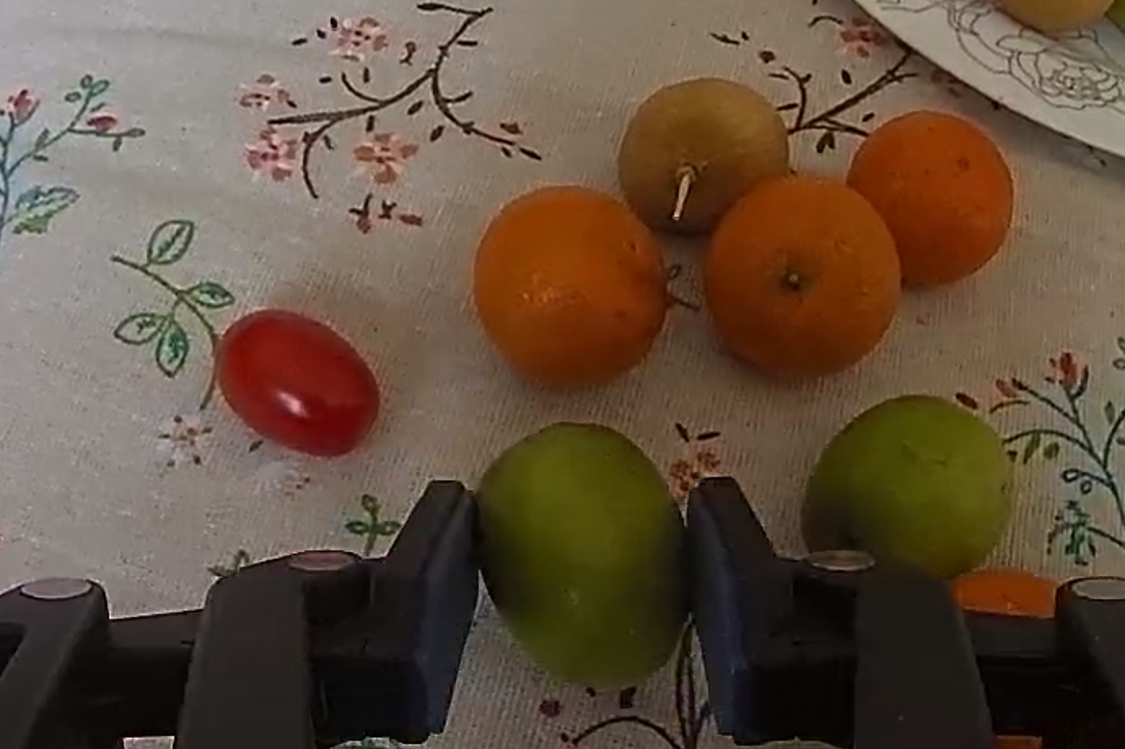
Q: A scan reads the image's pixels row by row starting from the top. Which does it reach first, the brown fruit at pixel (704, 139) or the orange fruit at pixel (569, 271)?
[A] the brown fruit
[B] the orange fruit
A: A
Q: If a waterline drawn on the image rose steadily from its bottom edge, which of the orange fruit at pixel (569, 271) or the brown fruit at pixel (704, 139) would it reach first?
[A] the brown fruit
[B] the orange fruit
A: B
